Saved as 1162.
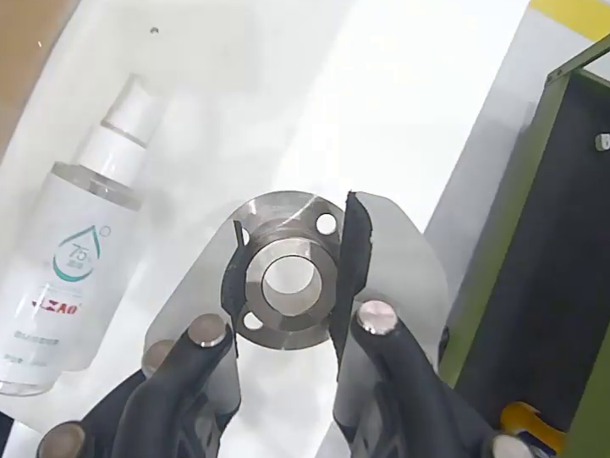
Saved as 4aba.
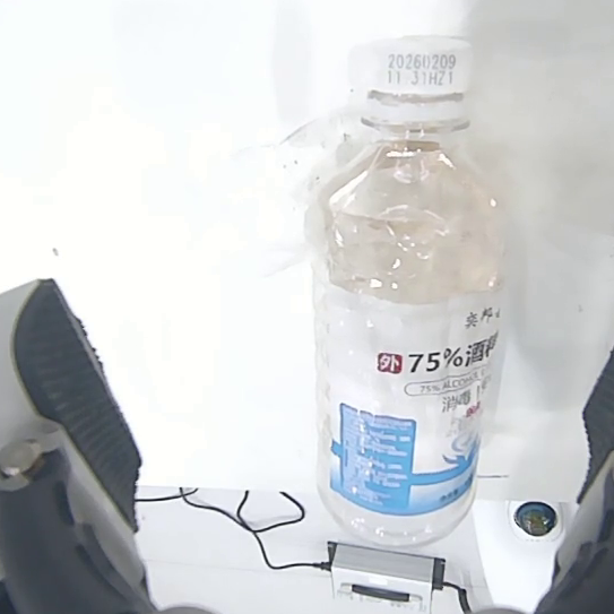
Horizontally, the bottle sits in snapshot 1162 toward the left.
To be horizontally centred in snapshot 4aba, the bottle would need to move left.
